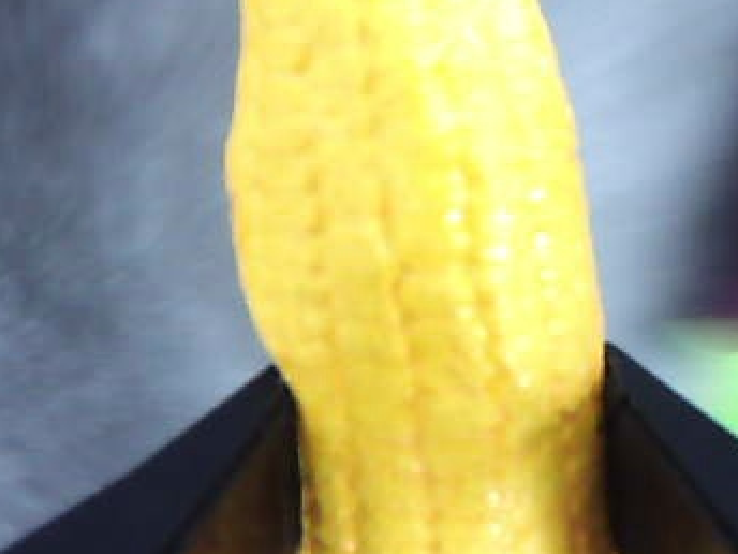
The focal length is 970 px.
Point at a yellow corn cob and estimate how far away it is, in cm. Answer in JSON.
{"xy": [410, 224], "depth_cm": 11.9}
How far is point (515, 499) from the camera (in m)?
0.12
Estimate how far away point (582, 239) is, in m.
0.13
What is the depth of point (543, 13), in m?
0.20
